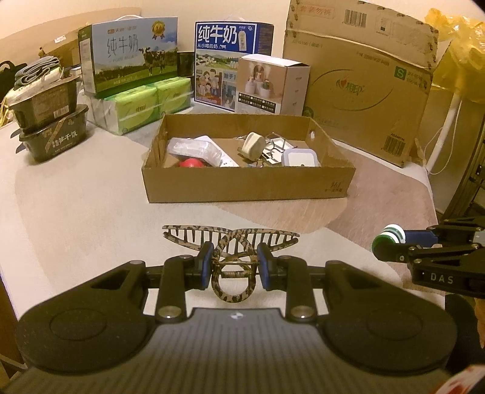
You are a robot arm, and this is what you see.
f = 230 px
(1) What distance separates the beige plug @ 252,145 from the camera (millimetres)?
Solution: The range from the camera to the beige plug @ 252,145 is 407 mm.
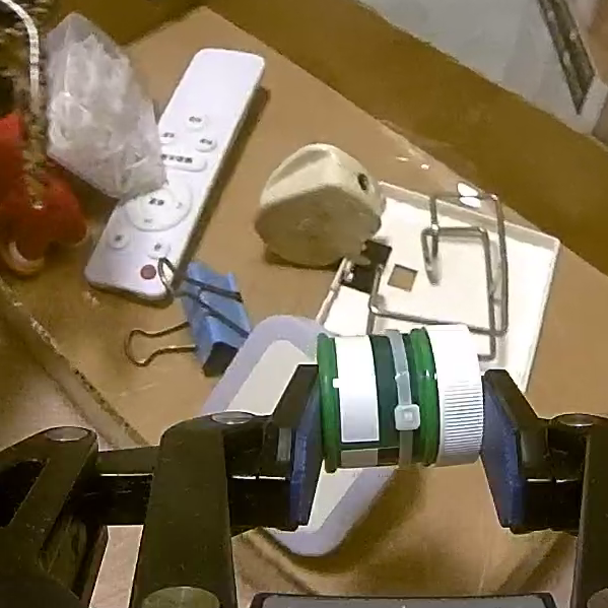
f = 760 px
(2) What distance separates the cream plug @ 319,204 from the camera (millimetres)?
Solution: The range from the camera to the cream plug @ 319,204 is 295 mm.
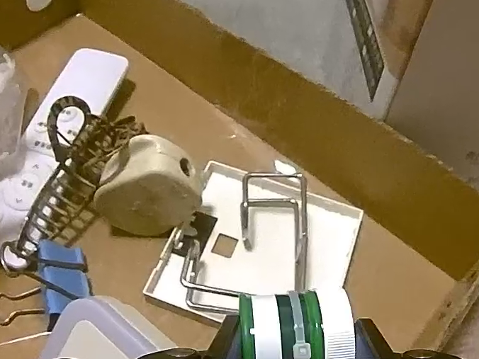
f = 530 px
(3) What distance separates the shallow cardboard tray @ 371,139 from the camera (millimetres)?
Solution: The range from the camera to the shallow cardboard tray @ 371,139 is 251 mm.
